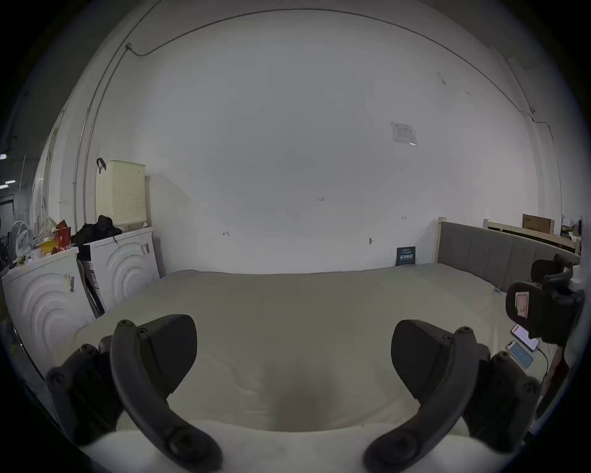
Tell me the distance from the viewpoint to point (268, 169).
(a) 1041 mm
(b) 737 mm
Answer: (a) 1041 mm
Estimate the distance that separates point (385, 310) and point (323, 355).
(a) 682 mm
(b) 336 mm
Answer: (b) 336 mm
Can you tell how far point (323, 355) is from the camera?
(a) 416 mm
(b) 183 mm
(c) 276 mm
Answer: (a) 416 mm
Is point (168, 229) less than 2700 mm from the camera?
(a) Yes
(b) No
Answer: (a) Yes
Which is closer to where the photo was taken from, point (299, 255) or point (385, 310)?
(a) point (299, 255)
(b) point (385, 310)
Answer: (b) point (385, 310)
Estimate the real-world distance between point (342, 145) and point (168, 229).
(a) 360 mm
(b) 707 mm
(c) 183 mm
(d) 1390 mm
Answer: (d) 1390 mm
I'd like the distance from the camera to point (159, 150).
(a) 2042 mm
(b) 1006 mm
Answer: (b) 1006 mm
